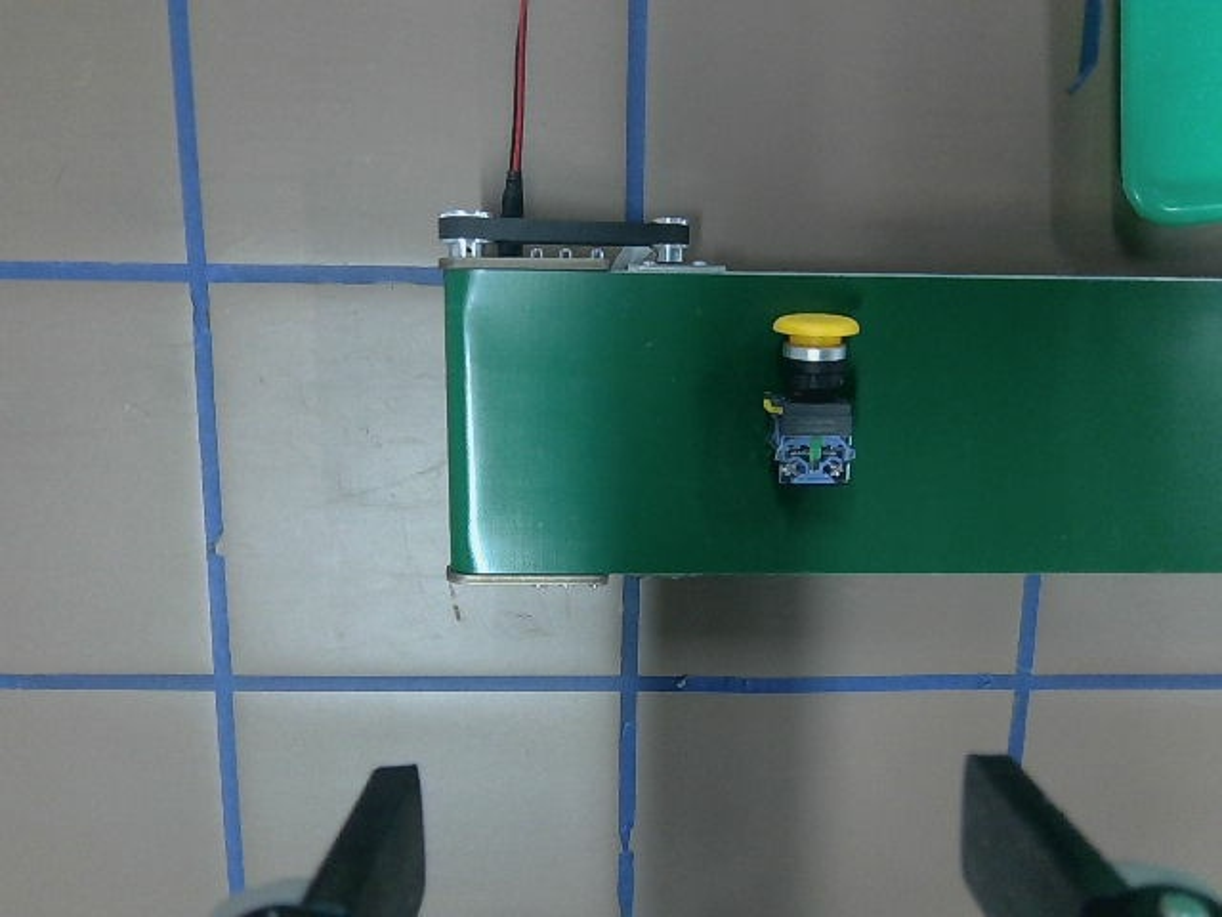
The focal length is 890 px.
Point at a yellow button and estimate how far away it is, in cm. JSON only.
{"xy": [812, 329], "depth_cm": 41.9}
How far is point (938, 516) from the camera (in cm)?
44.3
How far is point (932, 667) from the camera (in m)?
0.533
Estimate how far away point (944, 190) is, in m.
0.488
